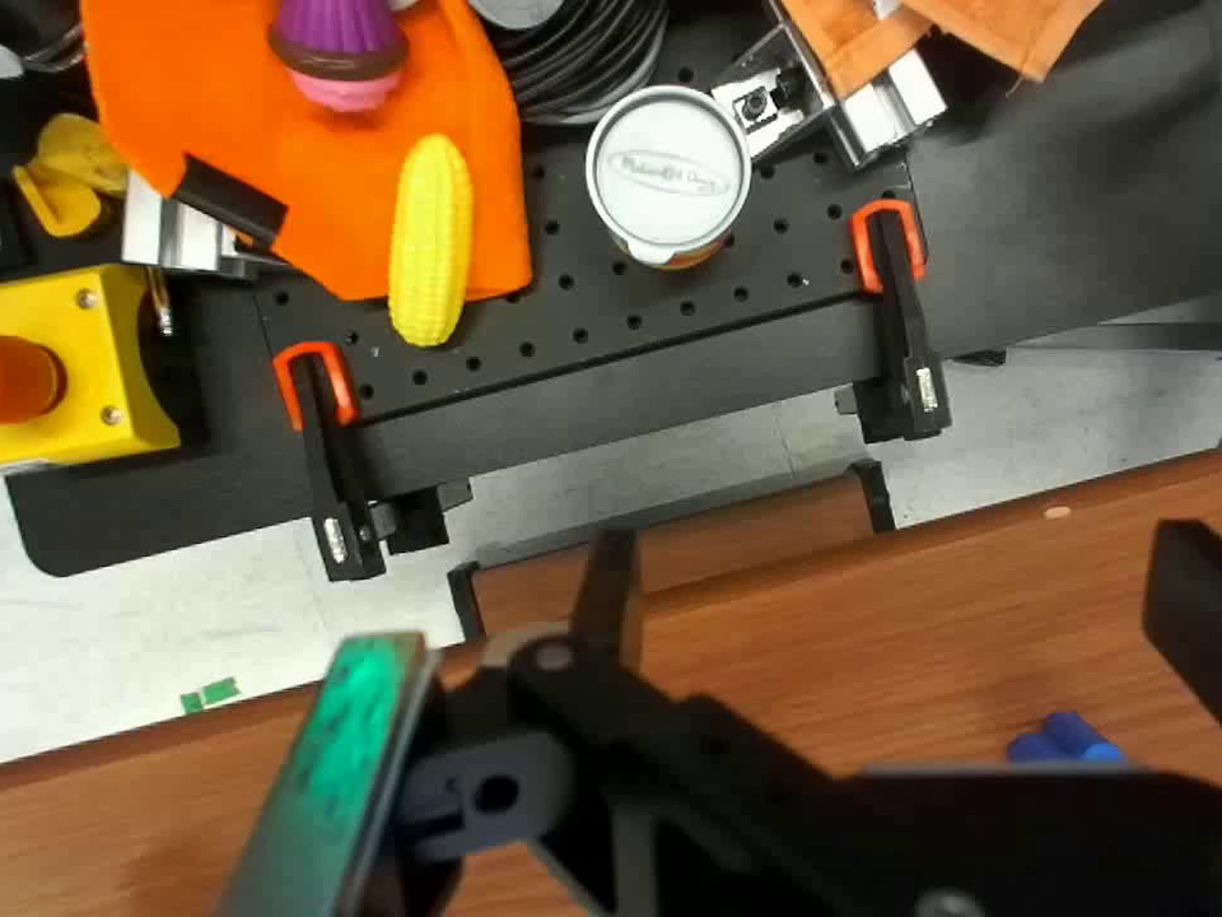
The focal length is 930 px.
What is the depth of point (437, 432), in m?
0.445
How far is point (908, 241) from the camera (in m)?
0.422
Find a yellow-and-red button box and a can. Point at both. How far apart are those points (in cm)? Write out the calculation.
Yellow-and-red button box: at (55, 369), depth ≈ 39.4 cm
Can: at (668, 175), depth ≈ 38.2 cm
Gap across the image ≈ 27.1 cm
Depth gap = 39.4 - 38.2 = 1.2 cm
Total distance = sqrt(gap across the image^2 + depth gap^2) = sqrt(27.1^2 + 1.2^2) = 27.1 cm
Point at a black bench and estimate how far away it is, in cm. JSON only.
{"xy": [630, 409], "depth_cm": 44.5}
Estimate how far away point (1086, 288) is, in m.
0.440
